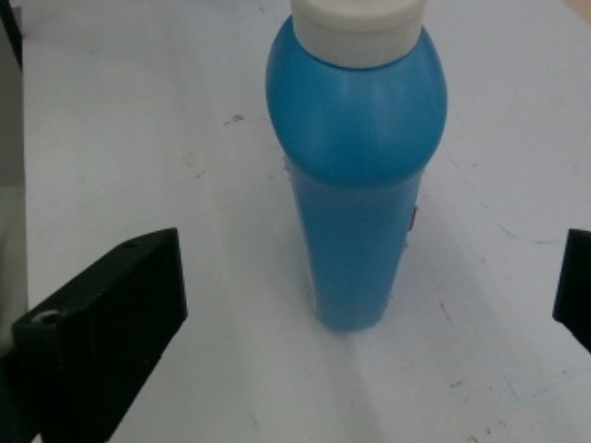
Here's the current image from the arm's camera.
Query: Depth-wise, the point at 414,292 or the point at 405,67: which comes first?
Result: point at 405,67
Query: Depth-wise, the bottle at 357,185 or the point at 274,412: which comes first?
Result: bottle at 357,185
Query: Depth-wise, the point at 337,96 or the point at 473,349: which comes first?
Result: point at 337,96
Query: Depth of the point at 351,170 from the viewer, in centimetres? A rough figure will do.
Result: 10
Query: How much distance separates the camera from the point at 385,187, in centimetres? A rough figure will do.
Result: 11
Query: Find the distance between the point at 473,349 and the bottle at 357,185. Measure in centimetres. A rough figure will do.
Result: 17
